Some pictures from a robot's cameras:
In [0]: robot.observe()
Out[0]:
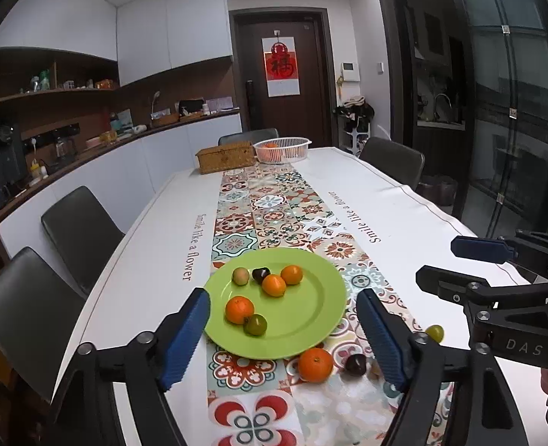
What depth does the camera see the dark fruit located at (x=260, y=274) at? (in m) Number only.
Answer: 0.362
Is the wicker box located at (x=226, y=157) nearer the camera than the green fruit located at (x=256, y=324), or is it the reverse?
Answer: green fruit
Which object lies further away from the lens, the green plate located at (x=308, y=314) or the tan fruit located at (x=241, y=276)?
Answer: tan fruit
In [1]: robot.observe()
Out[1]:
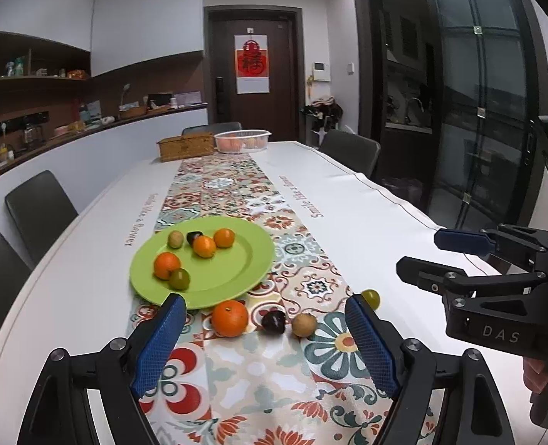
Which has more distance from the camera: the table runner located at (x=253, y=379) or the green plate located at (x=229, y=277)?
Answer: green plate
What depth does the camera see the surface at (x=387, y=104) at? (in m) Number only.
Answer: 1.734
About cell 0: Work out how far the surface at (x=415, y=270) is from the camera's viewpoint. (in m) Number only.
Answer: 0.346
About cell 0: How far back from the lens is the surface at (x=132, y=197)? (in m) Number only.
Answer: 1.453
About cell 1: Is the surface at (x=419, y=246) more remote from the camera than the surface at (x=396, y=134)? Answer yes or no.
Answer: No.
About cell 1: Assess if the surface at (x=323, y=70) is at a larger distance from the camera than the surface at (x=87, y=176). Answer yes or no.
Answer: Yes.
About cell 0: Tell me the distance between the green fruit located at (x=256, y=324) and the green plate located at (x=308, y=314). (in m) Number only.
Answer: 0.077
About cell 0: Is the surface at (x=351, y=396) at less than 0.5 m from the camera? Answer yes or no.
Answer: Yes.
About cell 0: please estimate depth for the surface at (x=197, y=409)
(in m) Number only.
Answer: 0.196
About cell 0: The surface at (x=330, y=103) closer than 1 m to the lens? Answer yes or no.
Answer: No.
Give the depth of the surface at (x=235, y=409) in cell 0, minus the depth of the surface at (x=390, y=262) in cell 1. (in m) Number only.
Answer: -0.138
